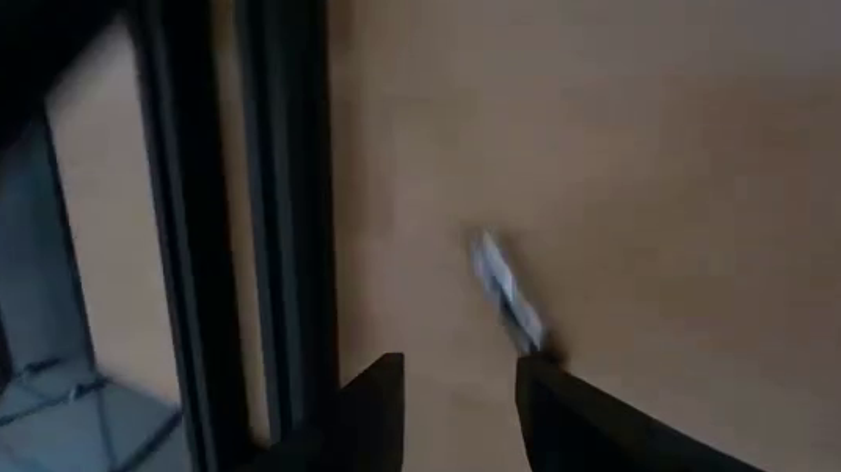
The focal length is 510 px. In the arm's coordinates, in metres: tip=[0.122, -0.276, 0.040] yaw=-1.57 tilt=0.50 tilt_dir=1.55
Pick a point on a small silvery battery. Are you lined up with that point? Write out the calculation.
Small silvery battery: pixel (510, 298)
Spot straight below the gripper: (527, 300)
Offset right in the picture ≈ -0.005 m
Offset up in the picture ≈ -0.001 m
Picture right, in the arm's axes = (cos(yaw), sin(yaw)) = (cos(-1.57), sin(-1.57)) = (0.001, -1.000)
Picture up, in the arm's axes = (-sin(yaw), cos(yaw)) = (1.000, 0.001)
Move = offset right × picture right + offset up × picture up = -0.005 × (0.001, -1.000) + (-0.001) × (1.000, 0.001) = (-0.001, 0.005) m
New position = tip + move = (0.122, -0.276) + (-0.001, 0.005) = (0.121, -0.271) m
Distance to move = √((-0.001)² + 0.005²) = 0.005 m
Lined up (within 0.02 m)? 0.005 < 0.02, so yes
